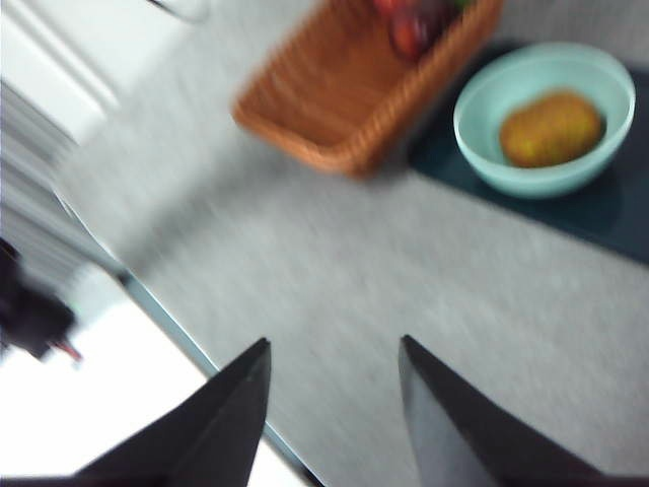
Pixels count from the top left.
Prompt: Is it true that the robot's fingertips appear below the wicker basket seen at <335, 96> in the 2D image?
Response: Yep

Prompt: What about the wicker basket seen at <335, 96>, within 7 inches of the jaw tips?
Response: Nope

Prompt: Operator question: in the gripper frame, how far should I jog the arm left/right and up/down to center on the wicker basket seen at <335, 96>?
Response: Right by 0.1 inches; up by 1.5 inches

